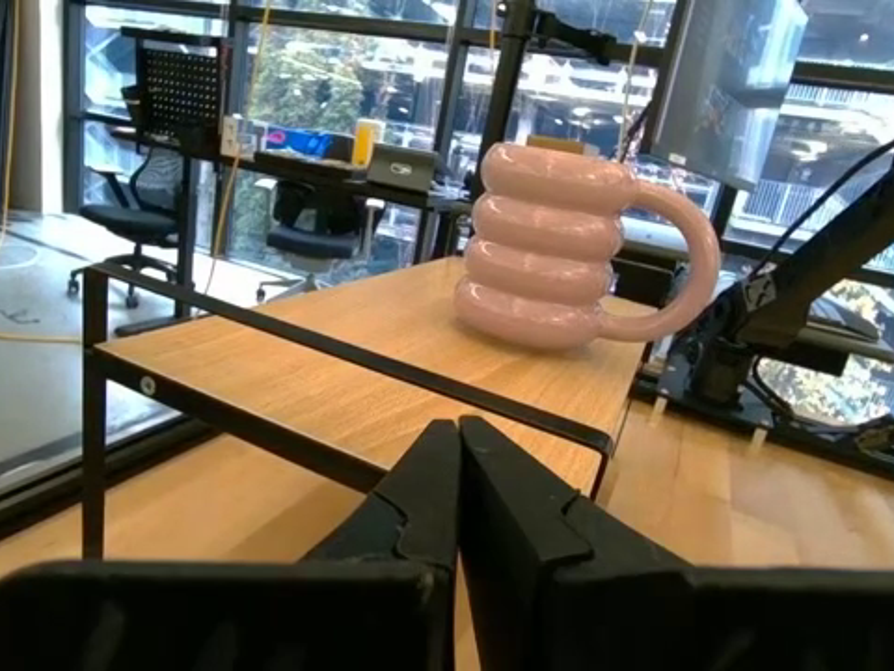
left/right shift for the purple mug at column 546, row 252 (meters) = right 0.06
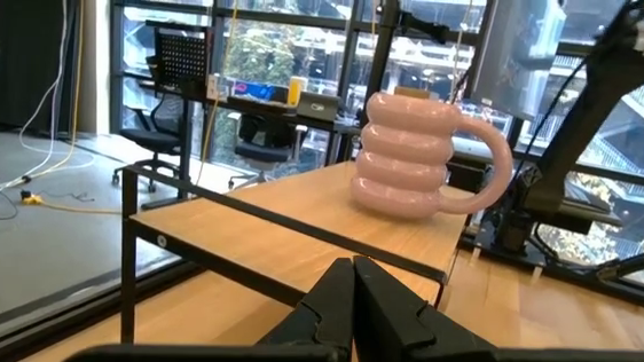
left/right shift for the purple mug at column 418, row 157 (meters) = right 0.07
